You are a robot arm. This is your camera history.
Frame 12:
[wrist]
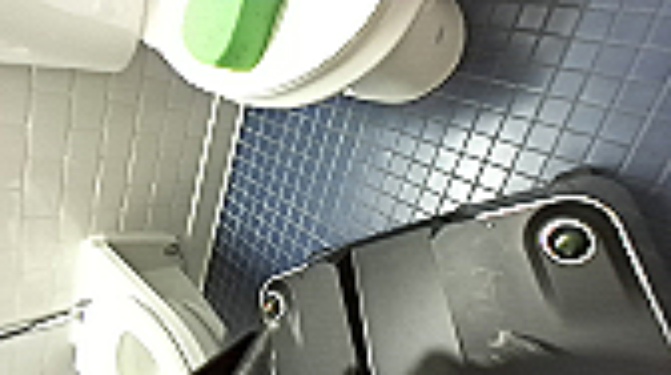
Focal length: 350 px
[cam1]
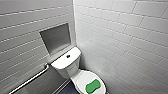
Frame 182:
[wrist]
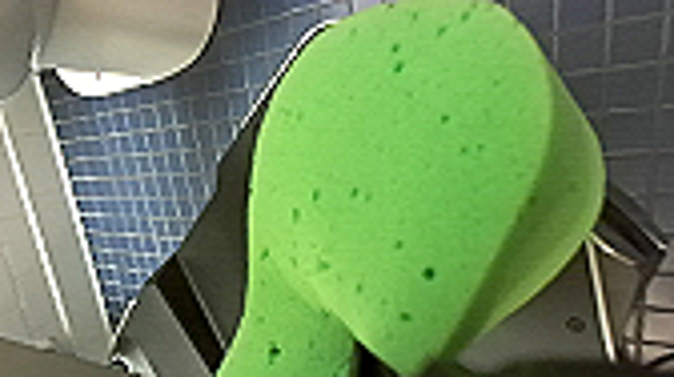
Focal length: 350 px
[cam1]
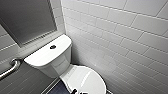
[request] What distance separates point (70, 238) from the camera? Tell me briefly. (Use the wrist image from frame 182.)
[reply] Estimated at 100.8 centimeters.
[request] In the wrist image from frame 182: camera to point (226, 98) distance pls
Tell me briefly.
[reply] Roughly 66.5 centimeters.
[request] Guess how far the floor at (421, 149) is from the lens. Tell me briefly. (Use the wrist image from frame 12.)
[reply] Around 82.1 centimeters.
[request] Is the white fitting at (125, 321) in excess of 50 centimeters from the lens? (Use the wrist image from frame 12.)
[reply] yes
